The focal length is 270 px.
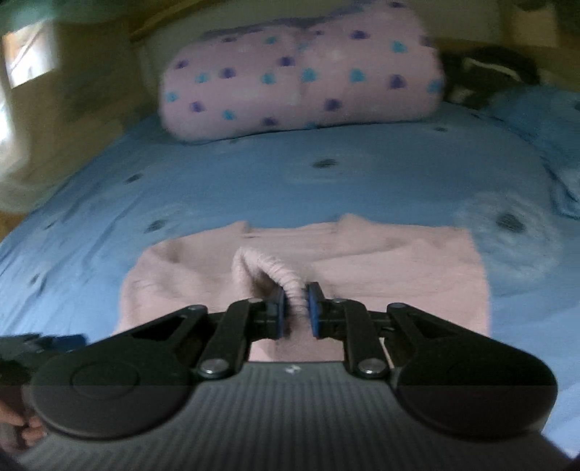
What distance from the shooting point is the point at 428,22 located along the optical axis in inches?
33.19

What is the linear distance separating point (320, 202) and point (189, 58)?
676 mm

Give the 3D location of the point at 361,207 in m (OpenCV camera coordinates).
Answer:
(0.102, -0.026, 0.401)

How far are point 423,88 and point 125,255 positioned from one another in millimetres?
772

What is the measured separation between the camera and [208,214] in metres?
0.469

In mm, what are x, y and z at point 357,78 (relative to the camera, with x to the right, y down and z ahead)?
(160, -369, 599)

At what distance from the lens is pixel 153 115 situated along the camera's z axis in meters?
1.324

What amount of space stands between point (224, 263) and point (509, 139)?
28.32 inches

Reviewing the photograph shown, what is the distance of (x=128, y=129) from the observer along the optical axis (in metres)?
1.210

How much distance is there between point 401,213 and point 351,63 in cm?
44.7

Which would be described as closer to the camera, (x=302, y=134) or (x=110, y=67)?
(x=302, y=134)

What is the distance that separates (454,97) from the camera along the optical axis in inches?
31.11

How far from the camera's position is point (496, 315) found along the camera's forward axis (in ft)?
0.664

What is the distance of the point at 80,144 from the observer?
917 millimetres

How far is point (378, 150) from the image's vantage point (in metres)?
0.570

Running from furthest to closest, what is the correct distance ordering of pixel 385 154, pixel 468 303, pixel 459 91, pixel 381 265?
pixel 459 91
pixel 385 154
pixel 381 265
pixel 468 303

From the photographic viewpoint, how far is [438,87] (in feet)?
1.895

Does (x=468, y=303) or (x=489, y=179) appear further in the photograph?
(x=489, y=179)

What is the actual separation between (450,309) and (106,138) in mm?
1482

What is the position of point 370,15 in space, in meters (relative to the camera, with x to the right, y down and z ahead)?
(0.213, -0.582, 0.561)

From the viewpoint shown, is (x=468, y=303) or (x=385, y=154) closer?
(x=468, y=303)

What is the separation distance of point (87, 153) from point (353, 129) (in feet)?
3.864

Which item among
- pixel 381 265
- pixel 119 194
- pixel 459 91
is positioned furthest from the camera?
pixel 459 91
